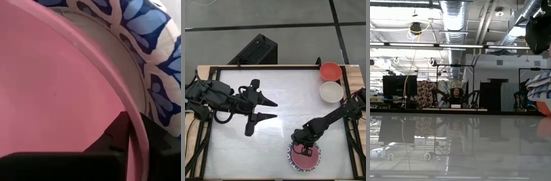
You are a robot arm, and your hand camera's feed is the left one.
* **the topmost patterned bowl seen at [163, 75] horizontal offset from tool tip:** 17mm right.
